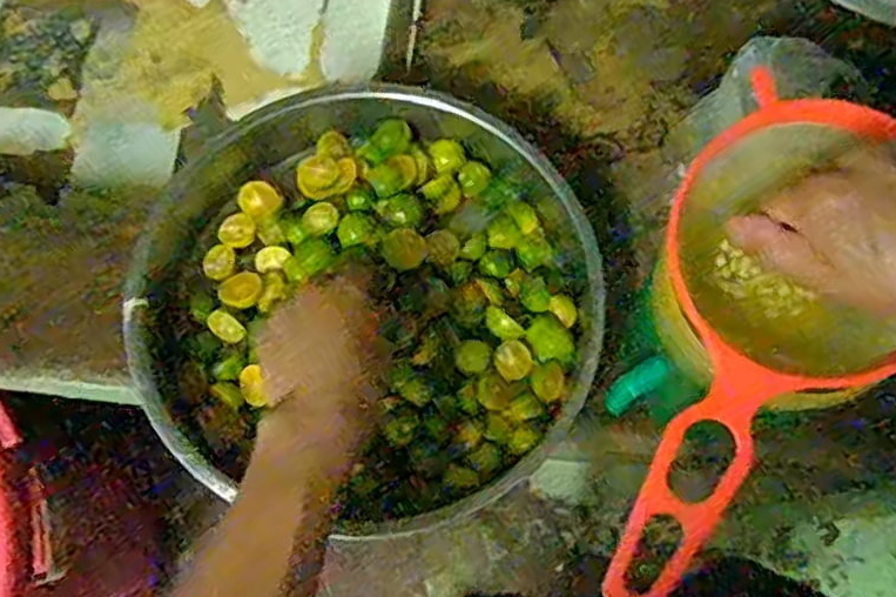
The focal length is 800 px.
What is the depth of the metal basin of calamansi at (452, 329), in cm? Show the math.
Edge pixels: (122, 311), (606, 311)
True span ~ 34.7 cm
Apparent span = 606 - 122 = 484 px
Depth = focal length * true span / apparent span = 800 * 34.7 / 484 = 57.4 cm
